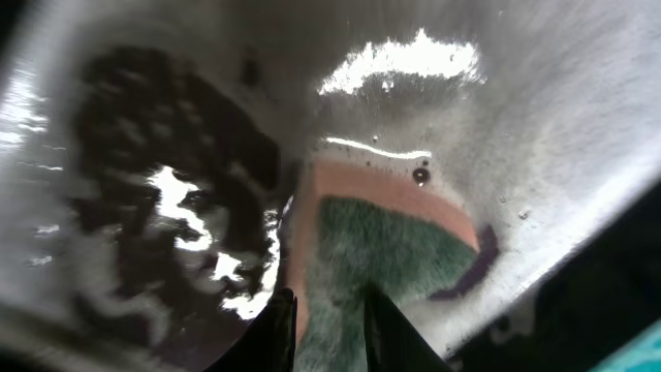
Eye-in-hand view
In the wrist camera view, aligning the jaws with the sponge at <382, 236> takes a move of 1.7 cm to the right and 1.1 cm up.
Ignoring sideways offset, the sponge at <382, 236> is ahead of the fingertips along the tool axis by 1.9 cm.
